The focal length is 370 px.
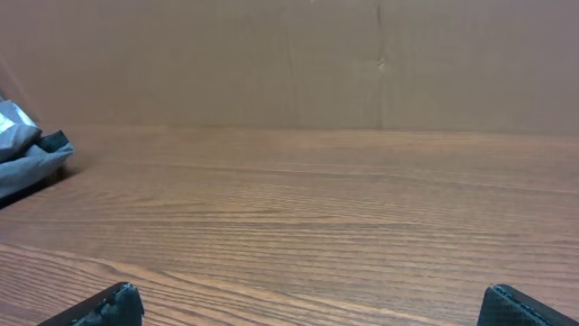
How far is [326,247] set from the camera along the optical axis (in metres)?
0.375

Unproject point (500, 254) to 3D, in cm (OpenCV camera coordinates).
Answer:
(20.2, 8.7, 33.3)

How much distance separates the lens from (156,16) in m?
0.657

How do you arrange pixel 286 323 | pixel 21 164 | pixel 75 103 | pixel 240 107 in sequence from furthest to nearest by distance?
pixel 75 103
pixel 240 107
pixel 21 164
pixel 286 323

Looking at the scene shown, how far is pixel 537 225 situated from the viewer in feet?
1.179

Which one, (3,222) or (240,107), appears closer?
(3,222)

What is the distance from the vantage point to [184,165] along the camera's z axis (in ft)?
1.947

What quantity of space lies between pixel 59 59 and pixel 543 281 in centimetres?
91.5

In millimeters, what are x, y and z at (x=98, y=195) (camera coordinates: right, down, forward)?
(-277, 47, 545)

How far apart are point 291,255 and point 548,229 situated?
0.861 feet

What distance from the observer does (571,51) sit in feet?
1.530

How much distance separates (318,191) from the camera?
473 mm

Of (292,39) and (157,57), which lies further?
(157,57)

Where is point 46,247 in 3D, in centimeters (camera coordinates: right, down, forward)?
(-28.7, 10.1, 44.4)

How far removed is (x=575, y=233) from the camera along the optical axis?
0.342 m

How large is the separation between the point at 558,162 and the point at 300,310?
0.397 m

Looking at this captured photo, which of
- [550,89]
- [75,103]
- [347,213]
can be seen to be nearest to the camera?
[347,213]

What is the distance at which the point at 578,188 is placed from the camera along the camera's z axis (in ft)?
1.326

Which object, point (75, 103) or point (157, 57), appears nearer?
point (157, 57)

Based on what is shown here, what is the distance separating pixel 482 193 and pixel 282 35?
38.5 centimetres

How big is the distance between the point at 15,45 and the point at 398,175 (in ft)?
2.796

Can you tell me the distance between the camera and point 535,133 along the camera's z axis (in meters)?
0.534

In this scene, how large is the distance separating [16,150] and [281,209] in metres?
0.411
